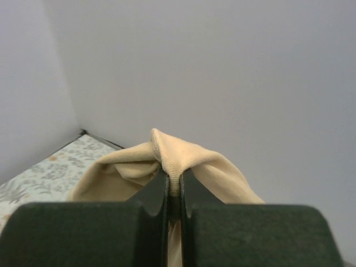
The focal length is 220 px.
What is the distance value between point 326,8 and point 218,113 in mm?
320

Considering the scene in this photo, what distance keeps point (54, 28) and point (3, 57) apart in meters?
0.206

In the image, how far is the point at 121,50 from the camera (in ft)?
2.302

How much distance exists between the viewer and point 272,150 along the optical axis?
0.581 m

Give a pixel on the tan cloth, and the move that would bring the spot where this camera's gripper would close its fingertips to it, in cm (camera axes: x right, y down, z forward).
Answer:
(183, 164), offset (0.5, -0.3, -2.6)

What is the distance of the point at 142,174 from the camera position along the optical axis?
150 millimetres

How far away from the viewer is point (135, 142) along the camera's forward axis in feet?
2.989

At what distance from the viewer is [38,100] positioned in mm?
860

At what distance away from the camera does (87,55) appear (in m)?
0.792

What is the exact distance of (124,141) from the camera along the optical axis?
95.3 cm

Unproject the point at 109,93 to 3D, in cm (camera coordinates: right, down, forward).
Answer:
(-26.3, -16.5, 84.0)

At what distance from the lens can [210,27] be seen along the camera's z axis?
0.513 m

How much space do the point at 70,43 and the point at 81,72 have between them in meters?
0.109

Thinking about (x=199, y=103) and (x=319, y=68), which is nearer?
(x=319, y=68)

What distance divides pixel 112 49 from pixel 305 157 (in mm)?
662

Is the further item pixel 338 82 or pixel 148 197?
pixel 338 82

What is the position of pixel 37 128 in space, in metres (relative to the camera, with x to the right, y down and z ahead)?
(-0.582, -0.030, 0.893)

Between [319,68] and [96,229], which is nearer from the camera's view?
[96,229]
